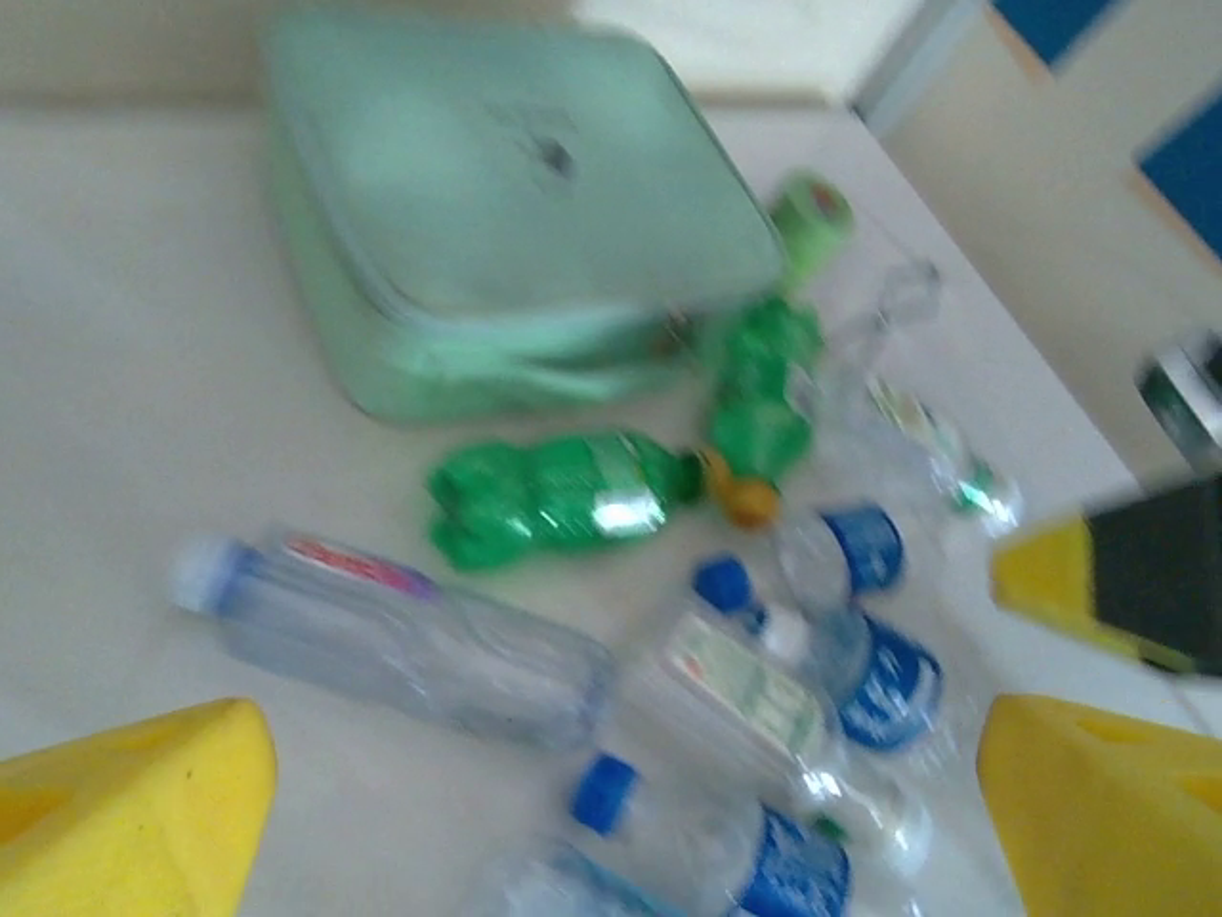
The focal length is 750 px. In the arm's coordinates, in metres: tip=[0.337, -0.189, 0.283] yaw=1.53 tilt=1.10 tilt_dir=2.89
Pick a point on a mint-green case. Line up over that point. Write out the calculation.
Mint-green case: at (516, 211)
Going straight down, the gripper lands at: (375, 896)
Error right in the picture ≈ 0.006 m
Error up in the picture ≈ 0.294 m
Picture right, in the arm's axes = (cos(yaw), sin(yaw)) = (cos(1.53), sin(1.53)) = (0.041, 0.999)
Picture up, in the arm's axes = (-sin(yaw), cos(yaw)) = (-0.999, 0.041)
Move = error right * picture right + error up * picture up = 0.006 * (0.041, 0.999) + 0.294 * (-0.999, 0.041) = (-0.293, 0.018) m
Goal = tip + move = (0.337, -0.189) + (-0.293, 0.018) = (0.044, -0.171) m
Distance to move = sqrt((-0.293)^2 + 0.018^2) = 0.294 m
Lined up already (within 0.02 m)? 0.294 >= 0.02, so no
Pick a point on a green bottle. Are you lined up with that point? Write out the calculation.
Green bottle: at (600, 488)
Going straight down, the gripper lands at: (375, 896)
Error right in the picture ≈ 0.066 m
Error up in the picture ≈ 0.164 m
Picture right, in the arm's axes = (cos(yaw), sin(yaw)) = (cos(1.53), sin(1.53)) = (0.041, 0.999)
Picture up, in the arm's axes = (-sin(yaw), cos(yaw)) = (-0.999, 0.041)
Move = error right * picture right + error up * picture up = 0.066 * (0.041, 0.999) + 0.164 * (-0.999, 0.041) = (-0.161, 0.073) m
Goal = tip + move = (0.337, -0.189) + (-0.161, 0.073) = (0.176, -0.116) m
Distance to move = sqrt((-0.161)^2 + 0.073^2) = 0.177 m
Lined up (within 0.02 m)? 0.177 >= 0.02, so no
